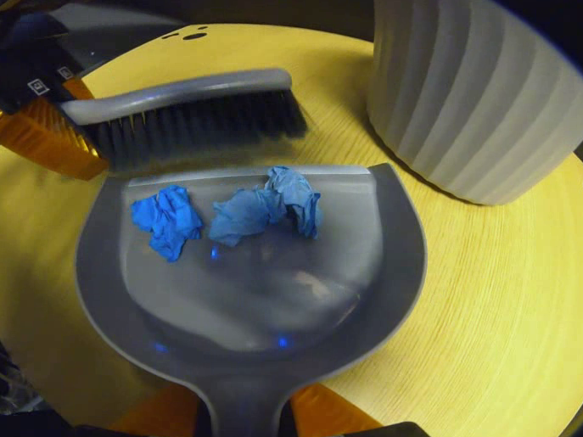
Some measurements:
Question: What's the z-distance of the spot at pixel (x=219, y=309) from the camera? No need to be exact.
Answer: 6 inches

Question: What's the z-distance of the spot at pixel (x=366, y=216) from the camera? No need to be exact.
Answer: 7 inches

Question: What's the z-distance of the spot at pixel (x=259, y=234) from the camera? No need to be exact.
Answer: 7 inches

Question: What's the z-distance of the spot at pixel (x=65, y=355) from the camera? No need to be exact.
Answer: 5 inches

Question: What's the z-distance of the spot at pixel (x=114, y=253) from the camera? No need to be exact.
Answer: 6 inches

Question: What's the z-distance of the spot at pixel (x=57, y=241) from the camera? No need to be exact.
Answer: 7 inches

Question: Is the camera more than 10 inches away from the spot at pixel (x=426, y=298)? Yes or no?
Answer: No

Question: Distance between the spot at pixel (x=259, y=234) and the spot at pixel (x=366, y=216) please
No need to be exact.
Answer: 3 inches

